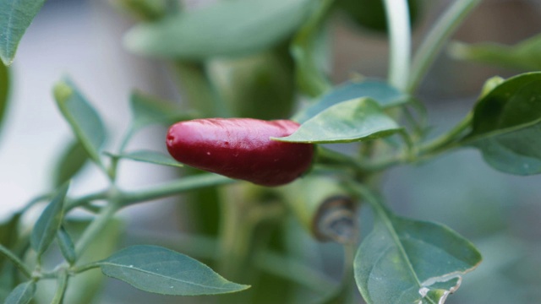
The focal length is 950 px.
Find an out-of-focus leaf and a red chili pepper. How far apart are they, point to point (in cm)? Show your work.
Out-of-focus leaf: at (166, 272), depth ~ 19.3 cm
Red chili pepper: at (241, 149), depth ~ 19.5 cm
Difference across the image ~ 2.9 cm
Depth difference = 19.5 - 19.3 = 0.2 cm
Distance = sqrt(difference across the image**2 + depth difference**2) = sqrt(2.9**2 + 0.2**2) = 2.9 cm
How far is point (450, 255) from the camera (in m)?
0.212
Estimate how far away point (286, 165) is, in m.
0.205
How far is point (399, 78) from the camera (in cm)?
26.1
